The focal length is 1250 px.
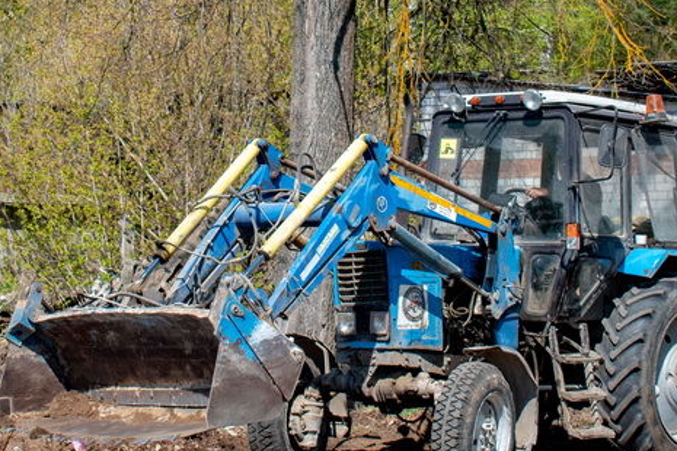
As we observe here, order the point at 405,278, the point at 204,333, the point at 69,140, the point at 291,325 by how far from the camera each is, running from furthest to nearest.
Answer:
the point at 69,140 → the point at 291,325 → the point at 405,278 → the point at 204,333

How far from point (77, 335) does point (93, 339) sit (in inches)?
4.3

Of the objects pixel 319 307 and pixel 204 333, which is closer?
pixel 204 333

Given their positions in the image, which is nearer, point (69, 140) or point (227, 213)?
point (227, 213)

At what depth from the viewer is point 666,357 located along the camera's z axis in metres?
9.15

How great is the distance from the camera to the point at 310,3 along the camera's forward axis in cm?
989

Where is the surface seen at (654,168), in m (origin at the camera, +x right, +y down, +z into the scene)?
(2.34, -0.43, 9.32)

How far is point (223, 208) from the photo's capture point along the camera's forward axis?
7.89 metres

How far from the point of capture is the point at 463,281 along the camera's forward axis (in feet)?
27.4

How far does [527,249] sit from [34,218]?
6.58 m

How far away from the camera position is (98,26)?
1610 centimetres

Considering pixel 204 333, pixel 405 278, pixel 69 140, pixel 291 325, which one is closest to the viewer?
pixel 204 333

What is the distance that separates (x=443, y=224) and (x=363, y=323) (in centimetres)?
88

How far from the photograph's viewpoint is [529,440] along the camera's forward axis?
833 centimetres

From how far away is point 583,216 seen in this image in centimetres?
866

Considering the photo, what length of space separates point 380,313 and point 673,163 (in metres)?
2.70

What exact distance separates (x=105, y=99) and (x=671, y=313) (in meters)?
7.22

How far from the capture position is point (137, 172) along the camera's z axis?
13.7 meters

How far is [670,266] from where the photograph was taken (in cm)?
955

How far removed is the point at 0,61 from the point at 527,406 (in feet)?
62.1

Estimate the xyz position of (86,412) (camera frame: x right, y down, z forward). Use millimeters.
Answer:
(-1424, 1054, 7139)

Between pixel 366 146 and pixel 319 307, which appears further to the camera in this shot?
pixel 319 307

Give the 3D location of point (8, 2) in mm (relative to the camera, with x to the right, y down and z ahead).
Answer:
(-6851, -4625, 25595)
